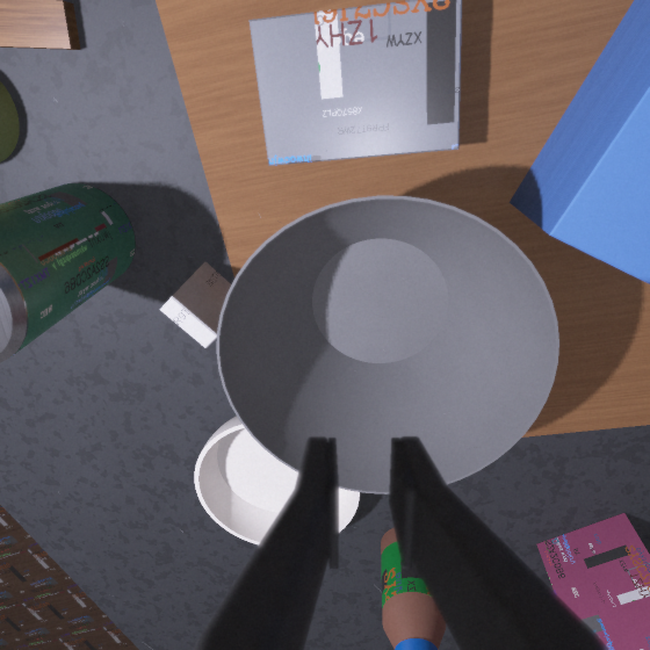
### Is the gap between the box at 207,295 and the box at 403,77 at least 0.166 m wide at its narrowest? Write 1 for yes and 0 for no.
0

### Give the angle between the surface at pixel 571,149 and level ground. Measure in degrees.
90

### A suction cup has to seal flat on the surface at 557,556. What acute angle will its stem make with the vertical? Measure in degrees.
90

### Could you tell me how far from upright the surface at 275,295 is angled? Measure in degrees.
29

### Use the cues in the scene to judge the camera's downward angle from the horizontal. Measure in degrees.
64

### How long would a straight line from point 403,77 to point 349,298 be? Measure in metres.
0.132

